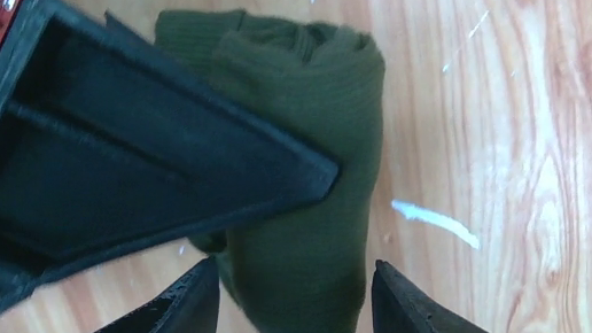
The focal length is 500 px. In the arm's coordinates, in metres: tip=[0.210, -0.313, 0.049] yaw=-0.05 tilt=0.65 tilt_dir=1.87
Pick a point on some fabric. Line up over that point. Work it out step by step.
Fabric: at (300, 70)
Spot straight below the gripper: (295, 270)
Offset right in the picture ≈ 0.003 m
Offset up in the picture ≈ 0.058 m
Picture right, in the arm's axes = (cos(yaw), sin(yaw)) = (cos(-0.05), sin(-0.05)) = (0.999, -0.050)
Picture up, in the arm's axes = (-sin(yaw), cos(yaw)) = (0.050, 0.999)
Move = offset right × picture right + offset up × picture up = 0.003 × (0.999, -0.050) + 0.058 × (0.050, 0.999) = (0.006, 0.058) m
Goal = tip + move = (0.210, -0.313) + (0.006, 0.058) = (0.216, -0.255) m
Length of the move = √(0.006² + 0.058²) = 0.058 m
Lined up before moving (within 0.02 m)? 0.058 ≥ 0.02, so no
